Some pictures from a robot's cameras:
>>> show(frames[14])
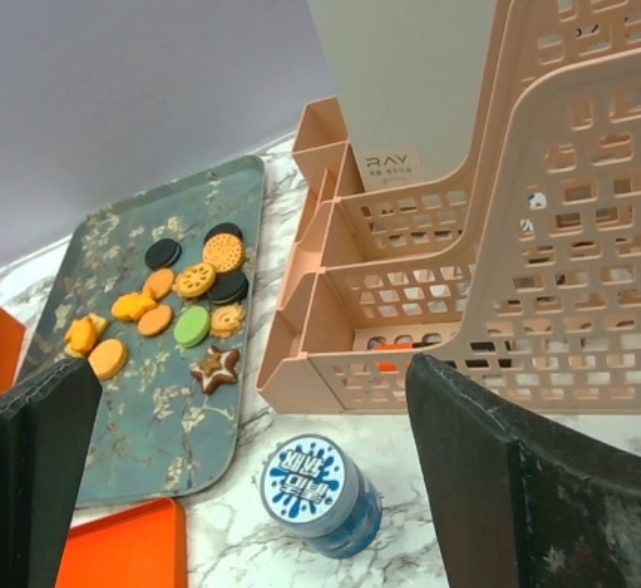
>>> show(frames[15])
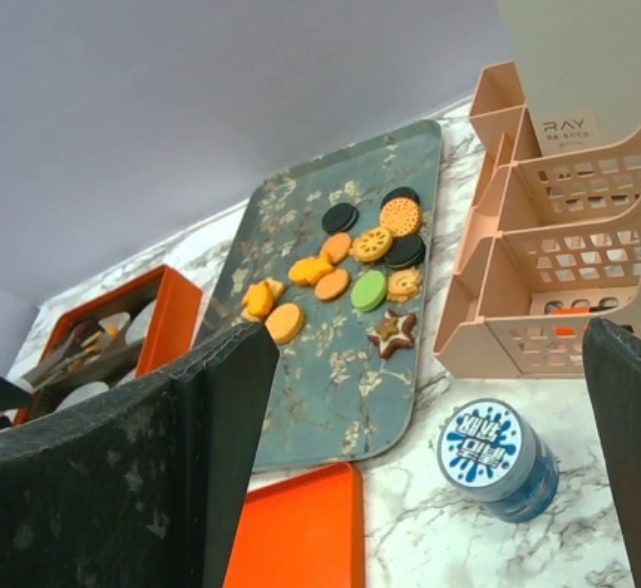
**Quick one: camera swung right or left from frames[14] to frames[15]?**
left

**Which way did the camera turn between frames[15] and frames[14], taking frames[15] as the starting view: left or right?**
right

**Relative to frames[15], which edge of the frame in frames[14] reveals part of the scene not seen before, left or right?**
right

